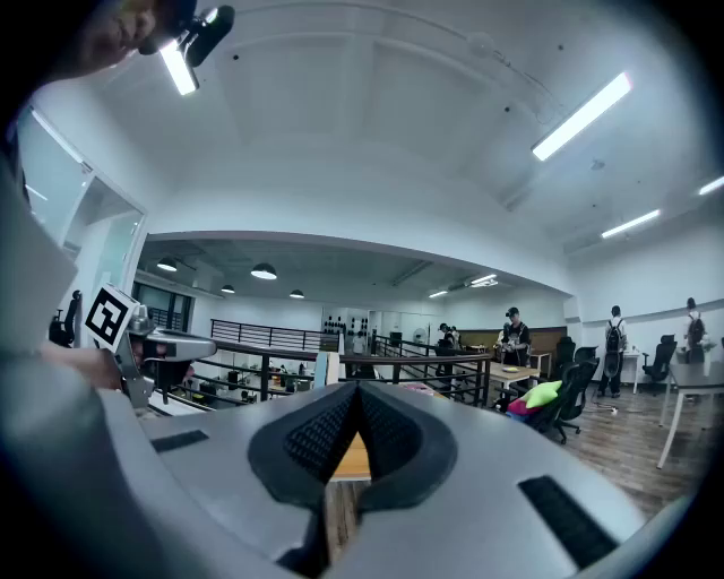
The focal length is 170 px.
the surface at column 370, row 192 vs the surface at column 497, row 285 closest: The surface at column 370, row 192
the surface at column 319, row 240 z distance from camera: 1.69 meters
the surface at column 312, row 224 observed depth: 1.62 meters
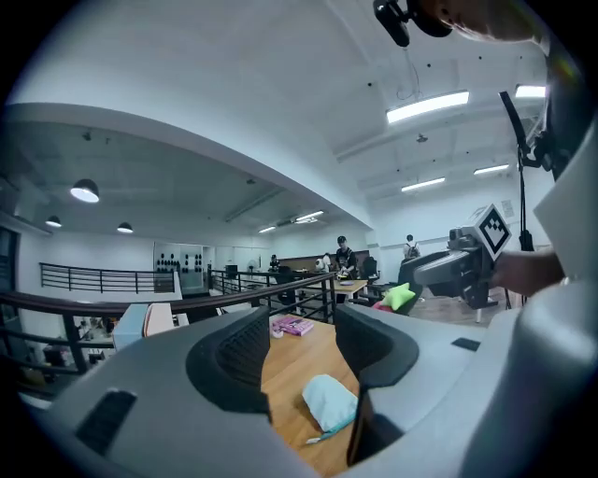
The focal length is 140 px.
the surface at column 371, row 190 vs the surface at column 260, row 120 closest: The surface at column 260, row 120
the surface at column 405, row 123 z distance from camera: 1.79 meters
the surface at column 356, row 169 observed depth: 3.31 meters
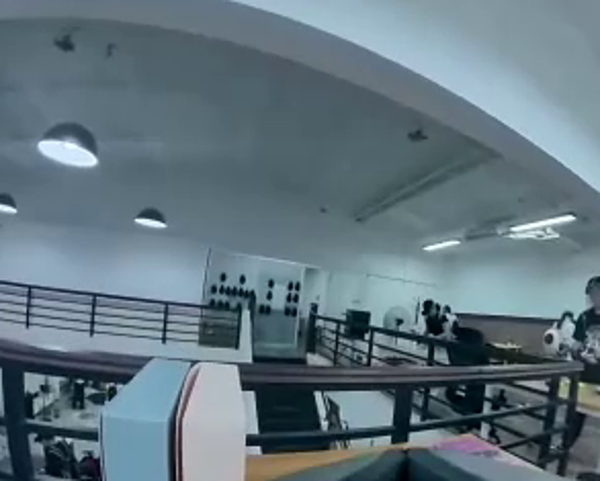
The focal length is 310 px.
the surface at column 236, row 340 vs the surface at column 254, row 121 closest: The surface at column 254, row 121
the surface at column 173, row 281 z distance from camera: 5.58 meters
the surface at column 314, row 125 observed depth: 3.75 meters
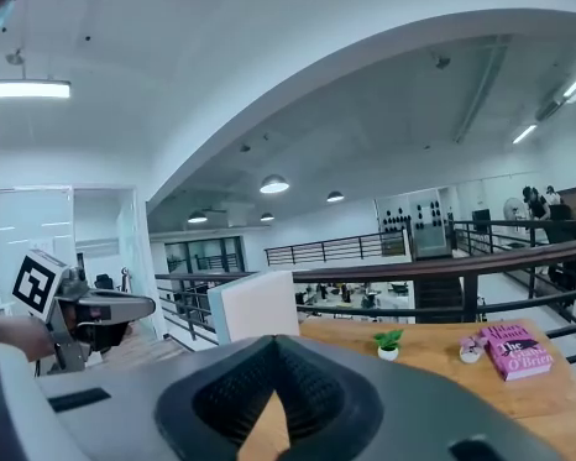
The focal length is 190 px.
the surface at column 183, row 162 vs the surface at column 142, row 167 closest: The surface at column 183, row 162
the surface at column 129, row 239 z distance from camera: 2.50 meters
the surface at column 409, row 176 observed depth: 4.63 meters
